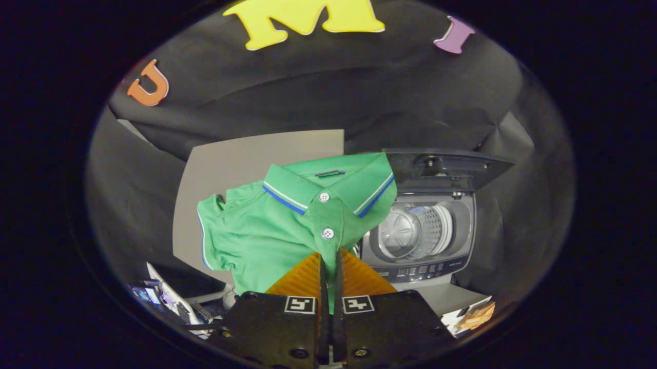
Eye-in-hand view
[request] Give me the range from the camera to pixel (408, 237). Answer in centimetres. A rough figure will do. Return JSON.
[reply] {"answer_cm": 45}
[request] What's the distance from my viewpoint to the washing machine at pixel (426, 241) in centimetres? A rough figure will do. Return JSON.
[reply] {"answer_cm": 44}
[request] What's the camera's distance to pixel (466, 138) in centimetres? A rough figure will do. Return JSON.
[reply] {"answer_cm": 60}
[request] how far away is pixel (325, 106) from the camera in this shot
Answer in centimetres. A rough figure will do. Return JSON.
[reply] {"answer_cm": 57}
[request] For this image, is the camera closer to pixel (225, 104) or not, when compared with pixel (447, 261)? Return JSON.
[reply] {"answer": false}
